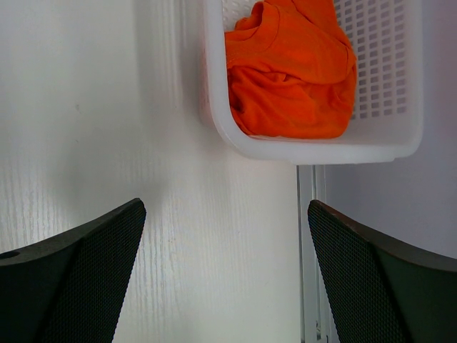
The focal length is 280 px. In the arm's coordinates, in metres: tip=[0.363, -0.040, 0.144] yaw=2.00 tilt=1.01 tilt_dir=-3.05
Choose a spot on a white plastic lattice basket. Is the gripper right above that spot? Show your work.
White plastic lattice basket: pixel (383, 28)
Spot straight below the gripper: (163, 196)
Gap right in the image ≈ 0.240 m
Gap up in the image ≈ 0.196 m
Image right, in the arm's axes = (cos(yaw), sin(yaw)) = (cos(2.00), sin(2.00)) = (-0.416, 0.909)
Image up, in the arm's axes = (-sin(yaw), cos(yaw)) = (-0.909, -0.416)
Move = gap right · image right + gap up · image up = 0.240 · (-0.416, 0.909) + 0.196 · (-0.909, -0.416) = (-0.278, 0.137) m
Target = tip + move = (0.363, -0.040) + (-0.278, 0.137) = (0.085, 0.097) m
Length of the move = √((-0.278)² + 0.137²) = 0.310 m
Lined up (within 0.02 m)? 0.310 ≥ 0.02, so no
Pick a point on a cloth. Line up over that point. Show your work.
Cloth: pixel (293, 69)
Spot straight below the gripper: (163, 196)
Gap right in the image ≈ 0.102 m
Gap up in the image ≈ 0.118 m
Image right, in the arm's axes = (cos(yaw), sin(yaw)) = (cos(2.00), sin(2.00)) = (-0.416, 0.909)
Image up, in the arm's axes = (-sin(yaw), cos(yaw)) = (-0.909, -0.416)
Move = gap right · image right + gap up · image up = 0.102 · (-0.416, 0.909) + 0.118 · (-0.909, -0.416) = (-0.150, 0.044) m
Target = tip + move = (0.363, -0.040) + (-0.150, 0.044) = (0.213, 0.004) m
Length of the move = √((-0.150)² + 0.044²) = 0.156 m
Lined up before the move (within 0.02 m)? 0.156 ≥ 0.02, so no
